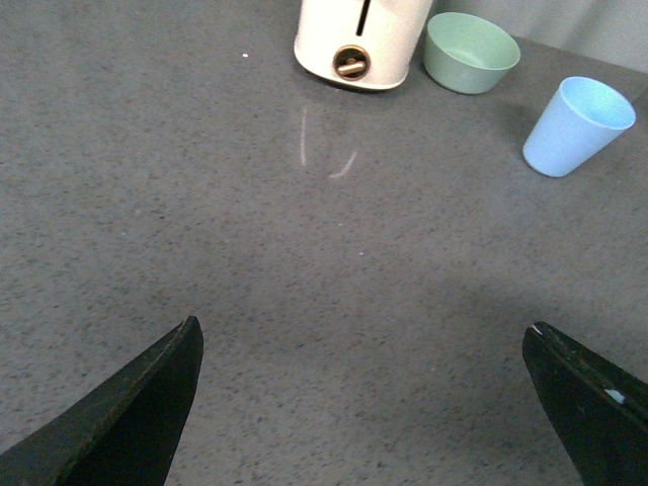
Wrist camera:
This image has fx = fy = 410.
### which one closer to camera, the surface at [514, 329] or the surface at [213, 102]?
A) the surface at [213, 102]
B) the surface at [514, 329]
B

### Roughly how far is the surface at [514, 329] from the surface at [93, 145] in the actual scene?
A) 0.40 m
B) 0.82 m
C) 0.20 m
A

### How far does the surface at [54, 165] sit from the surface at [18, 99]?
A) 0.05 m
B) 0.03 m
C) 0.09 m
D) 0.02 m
C

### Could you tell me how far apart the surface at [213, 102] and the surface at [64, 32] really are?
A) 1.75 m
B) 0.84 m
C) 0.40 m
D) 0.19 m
D

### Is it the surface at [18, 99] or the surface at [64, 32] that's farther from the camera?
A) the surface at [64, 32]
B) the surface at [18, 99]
A

